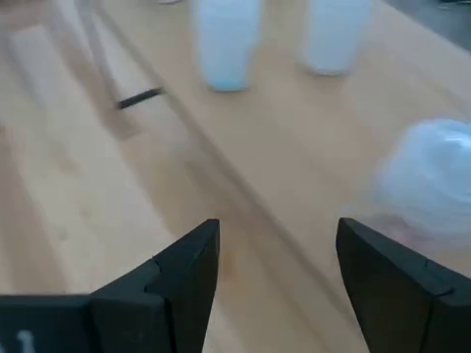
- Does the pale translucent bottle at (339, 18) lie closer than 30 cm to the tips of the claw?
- Yes
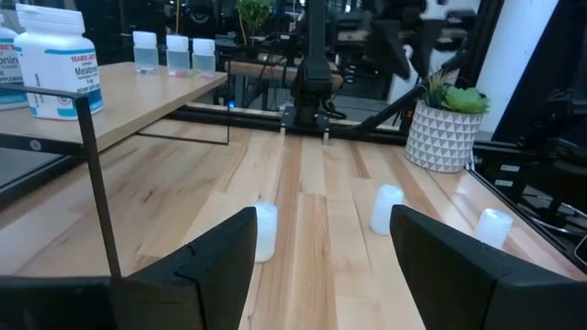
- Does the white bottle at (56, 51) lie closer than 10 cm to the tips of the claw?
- No
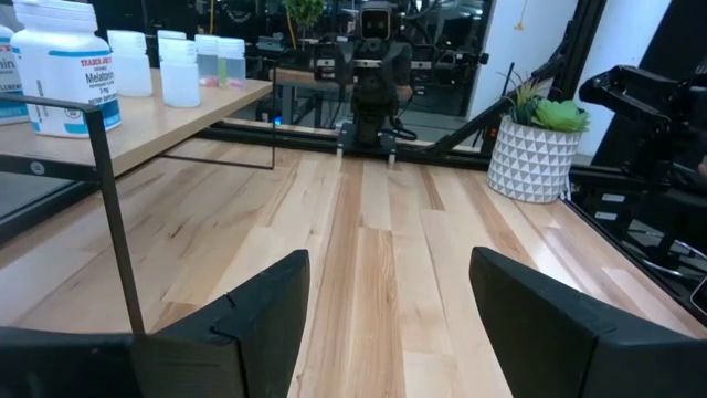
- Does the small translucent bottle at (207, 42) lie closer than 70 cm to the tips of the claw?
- Yes
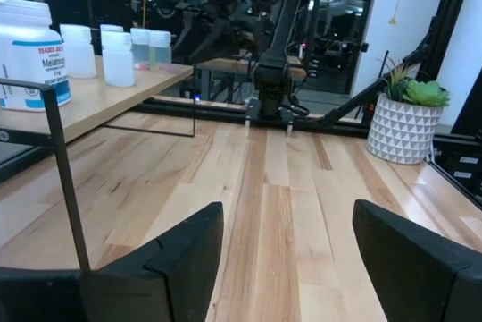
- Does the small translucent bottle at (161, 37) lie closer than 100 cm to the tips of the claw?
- Yes
